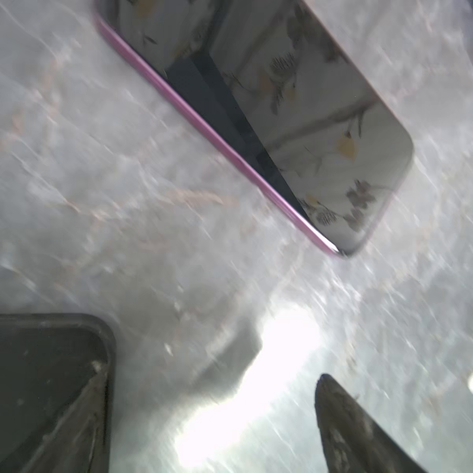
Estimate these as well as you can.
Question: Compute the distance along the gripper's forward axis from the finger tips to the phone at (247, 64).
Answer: 7 centimeters more.

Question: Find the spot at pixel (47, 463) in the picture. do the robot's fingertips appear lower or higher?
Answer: In the picture, the robot's fingertips appear higher than the spot at pixel (47, 463).

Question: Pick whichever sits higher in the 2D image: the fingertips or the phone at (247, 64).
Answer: In the 2D image, the phone at (247, 64) appears higher than the fingertips.

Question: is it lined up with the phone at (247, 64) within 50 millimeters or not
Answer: no

